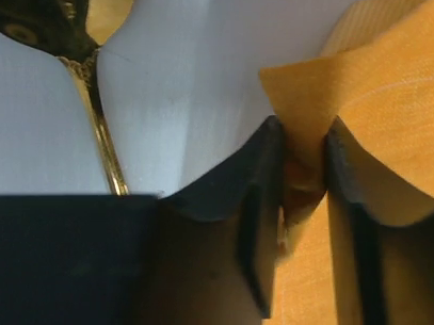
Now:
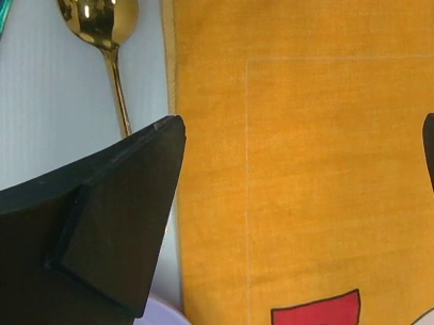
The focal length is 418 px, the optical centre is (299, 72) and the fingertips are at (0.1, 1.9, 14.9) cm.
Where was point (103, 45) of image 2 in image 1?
[67, 51]
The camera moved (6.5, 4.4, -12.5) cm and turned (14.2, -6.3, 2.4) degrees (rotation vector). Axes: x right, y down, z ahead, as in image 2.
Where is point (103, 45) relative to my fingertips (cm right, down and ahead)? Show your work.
In image 1: (67, 51)
Lens distortion: small
Without the rotation = (67, 51) rotated by (-14.2, 6.3, -2.4) degrees = (121, 163)
Parallax in y = 163 − 45 = 118 px
Pixels from centre = 163 − 72 = 91 px
Depth = (focal length × move down − pixels from centre × move ahead) / parallax = (418 × 4.4 − 91 × (-12.5)) / 118 = (1839.2 − (-1137.5)) / 118 = 2976.7 / 118 = 25.2 cm
Right of the camera = (x − centre x) × depth / focal length = (103 − 299) × 25.2 / 418 = -11.8 cm
Down from the camera = (y − centre y) × depth / focal length = (45 − 72) × 25.2 / 418 = -1.6 cm
From the fingertips = (right, down, depth) − fingertips = (-11.8, -1.6, 25.2) − (0.1, 1.9, 14.9) = (-11.9, -3.5, 10.3) cm
Would closing now pinch that exact spot? no
